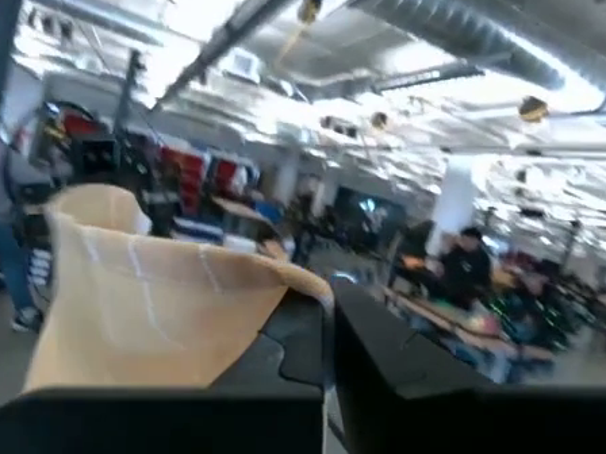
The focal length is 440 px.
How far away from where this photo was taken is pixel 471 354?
3413 mm

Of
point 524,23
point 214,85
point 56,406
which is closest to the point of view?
point 56,406

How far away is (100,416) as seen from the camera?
0.03 m

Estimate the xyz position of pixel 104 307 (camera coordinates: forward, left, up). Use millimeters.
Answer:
(131, 61, -25)

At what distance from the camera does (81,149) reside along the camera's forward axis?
47.4 cm

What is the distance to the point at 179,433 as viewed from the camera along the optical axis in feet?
0.11

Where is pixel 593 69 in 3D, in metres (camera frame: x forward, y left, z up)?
(3.549, -2.262, 1.233)

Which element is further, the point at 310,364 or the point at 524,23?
the point at 524,23

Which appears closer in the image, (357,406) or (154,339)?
(357,406)

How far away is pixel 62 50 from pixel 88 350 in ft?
18.40

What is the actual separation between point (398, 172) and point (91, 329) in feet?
17.54

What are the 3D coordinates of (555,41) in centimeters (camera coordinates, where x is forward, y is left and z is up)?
(342.1, -190.6, 141.0)

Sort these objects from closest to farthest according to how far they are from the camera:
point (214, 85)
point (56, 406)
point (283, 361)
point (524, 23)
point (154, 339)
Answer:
point (56, 406), point (283, 361), point (154, 339), point (524, 23), point (214, 85)

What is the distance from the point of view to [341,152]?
5318 mm

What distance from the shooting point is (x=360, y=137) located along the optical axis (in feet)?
17.38

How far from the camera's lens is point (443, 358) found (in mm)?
66

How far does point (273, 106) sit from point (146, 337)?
5.33 metres

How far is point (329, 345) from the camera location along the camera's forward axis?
0.09 meters

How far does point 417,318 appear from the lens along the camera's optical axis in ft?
12.06

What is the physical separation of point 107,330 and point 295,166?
524.4 cm

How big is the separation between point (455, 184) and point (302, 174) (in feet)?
5.73

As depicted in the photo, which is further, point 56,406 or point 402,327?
point 402,327

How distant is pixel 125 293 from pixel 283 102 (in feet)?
17.51
